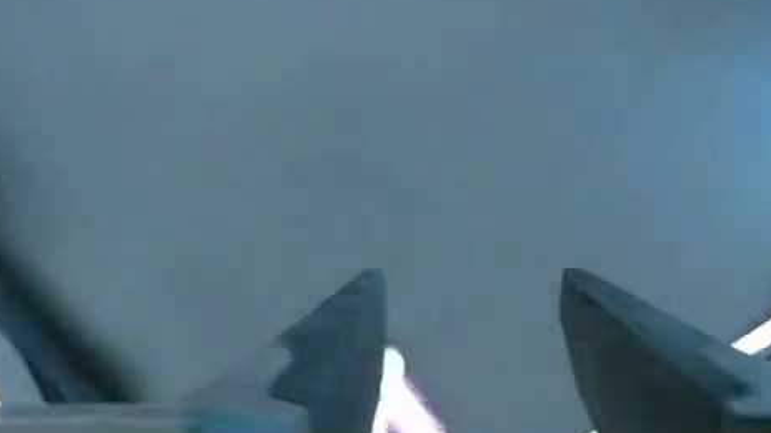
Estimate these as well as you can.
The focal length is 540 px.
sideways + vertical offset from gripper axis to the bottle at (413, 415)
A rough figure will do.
1 cm to the left, 17 cm down
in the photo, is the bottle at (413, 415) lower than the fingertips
yes
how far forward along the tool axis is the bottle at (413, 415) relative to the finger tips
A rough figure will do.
16 cm
